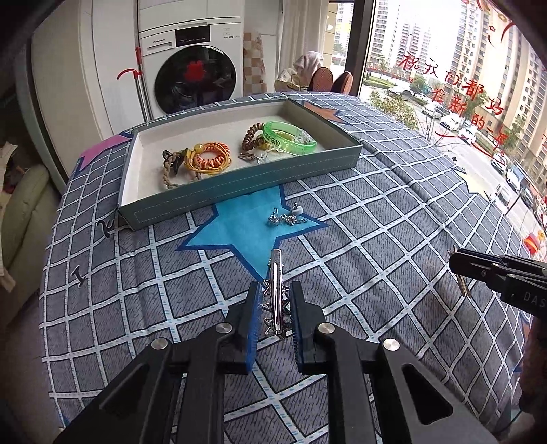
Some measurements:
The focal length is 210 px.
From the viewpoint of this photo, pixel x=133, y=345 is 0.119 meters away.
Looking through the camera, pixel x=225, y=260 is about 0.172 meters away.
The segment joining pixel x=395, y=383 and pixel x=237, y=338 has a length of 0.061 meters.
